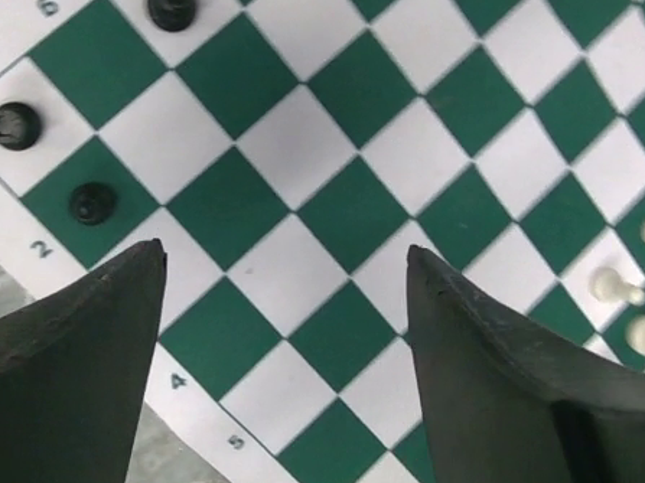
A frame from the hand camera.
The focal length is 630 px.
(1) Would the test x < width / 2 evaluate to true for the black chessmen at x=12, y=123?
Solution: Yes.
(2) Would cropping away the left half of the photo leave the part of the board at x=462, y=81 in it?
Solution: Yes.
(3) Is the black chessmen lost if only the left half of the frame is kept?
Solution: No.
